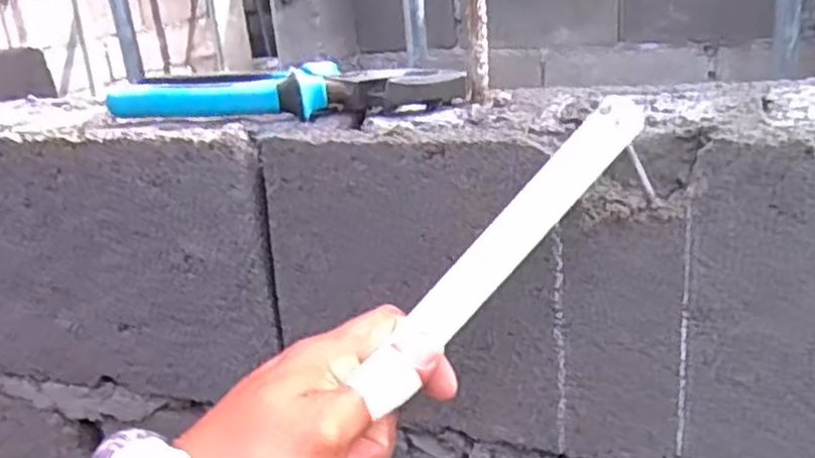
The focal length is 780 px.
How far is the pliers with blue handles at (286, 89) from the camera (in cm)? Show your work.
Endpoints: (108, 92), (464, 89)
Real size ≈ 22.1 cm
Size in pixels = √((464 − 108)² + (92 − 89)²) = 356 px
Distance from the camera = focal length × real size ÷ size in pixels = 780 × 22.1 ÷ 356 = 48.4 cm
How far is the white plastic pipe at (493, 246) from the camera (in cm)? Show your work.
Endpoints: (633, 101), (364, 405)
Real size ≈ 18.1 cm
Size in pixels = √((633 − 364)² + (405 − 101)²) = 406 px
Distance from the camera = focal length × real size ÷ size in pixels = 780 × 18.1 ÷ 406 = 34.8 cm
